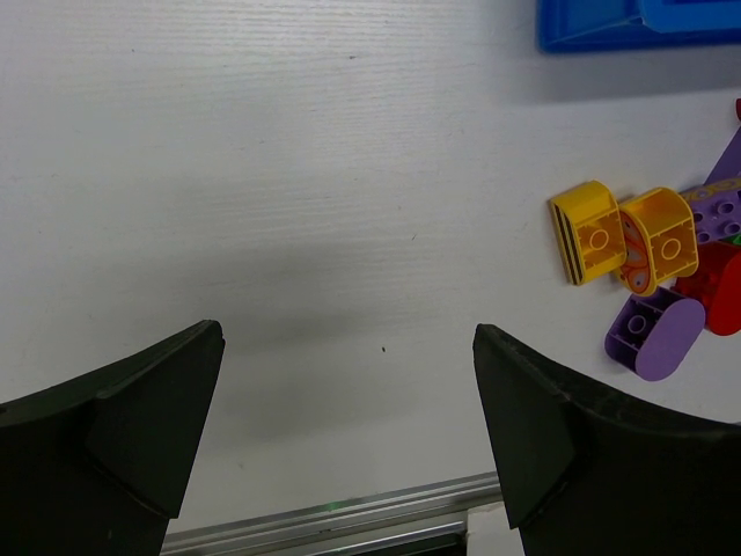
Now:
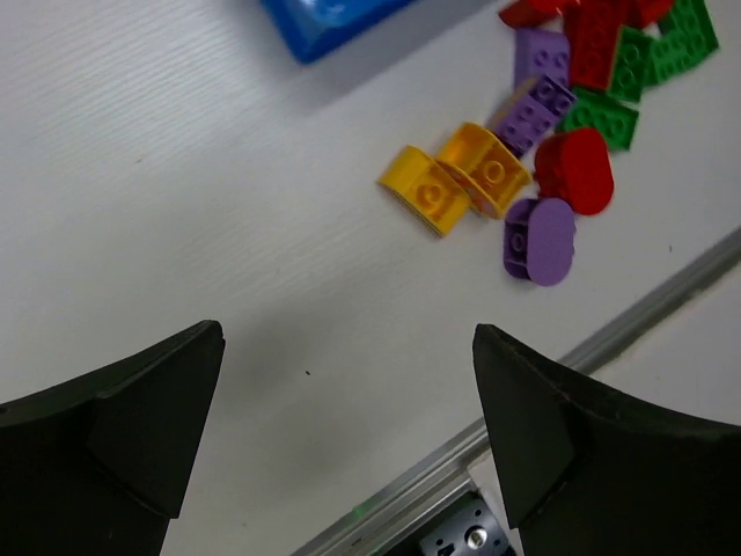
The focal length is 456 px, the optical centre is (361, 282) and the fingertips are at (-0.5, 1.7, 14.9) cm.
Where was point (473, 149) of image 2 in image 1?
[663, 217]
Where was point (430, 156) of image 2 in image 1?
[615, 203]
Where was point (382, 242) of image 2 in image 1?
[519, 260]
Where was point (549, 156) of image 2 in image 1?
[705, 260]
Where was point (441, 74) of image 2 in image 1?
[656, 131]
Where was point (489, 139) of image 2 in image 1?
[684, 215]
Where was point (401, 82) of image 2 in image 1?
[619, 119]
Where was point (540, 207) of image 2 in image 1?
[679, 303]
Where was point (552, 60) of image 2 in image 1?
out of view
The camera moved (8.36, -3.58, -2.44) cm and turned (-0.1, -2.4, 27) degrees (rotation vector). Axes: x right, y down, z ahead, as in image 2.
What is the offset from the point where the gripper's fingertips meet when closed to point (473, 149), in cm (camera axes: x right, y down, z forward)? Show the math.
Same point in image 1: (663, 217)
Lens distortion: small
Without the rotation = (663, 217) rotated by (0.1, 2.4, -27) degrees = (626, 76)
Shift in x = 626 - 473 = 153 px
Pixels from centre = 626 - 361 = 265 px
Depth = (focal length * move right - pixels from centre * move ahead) / shift = (456 * 8.36 - 265 * (-2.44)) / 153 = (3812.16 - (-646.6)) / 153 = 4458.76 / 153 = 29.1 cm
Right of the camera = (x - centre x) * depth / focal length = (473 - 361) * 29.1 / 456 = 7.1 cm
Down from the camera = (y - centre y) * depth / focal length = (149 - 282) * 29.1 / 456 = -8.5 cm
From the fingertips = (right, down, depth) - fingertips = (7.1, -8.5, 29.1) - (-0.5, 1.7, 14.9) = (7.6, -10.2, 14.2) cm
Would the fingertips close on that exact spot? no
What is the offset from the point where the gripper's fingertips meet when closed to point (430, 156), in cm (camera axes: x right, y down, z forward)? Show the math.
Same point in image 1: (615, 203)
Lens distortion: small
Without the rotation = (615, 203) rotated by (0.1, 2.4, -27) degrees = (574, 87)
Shift in x = 574 - 430 = 144 px
Pixels from centre = 574 - 361 = 213 px
Depth = (focal length * move right - pixels from centre * move ahead) / shift = (456 * 8.36 - 213 * (-2.44)) / 144 = (3812.16 - (-519.72)) / 144 = 4331.88 / 144 = 30.1 cm
Right of the camera = (x - centre x) * depth / focal length = (430 - 361) * 30.1 / 456 = 4.6 cm
Down from the camera = (y - centre y) * depth / focal length = (156 - 282) * 30.1 / 456 = -8.3 cm
From the fingertips = (right, down, depth) - fingertips = (4.6, -8.3, 30.1) - (-0.5, 1.7, 14.9) = (5.1, -10.0, 15.2) cm
Would the fingertips close on that exact spot? no
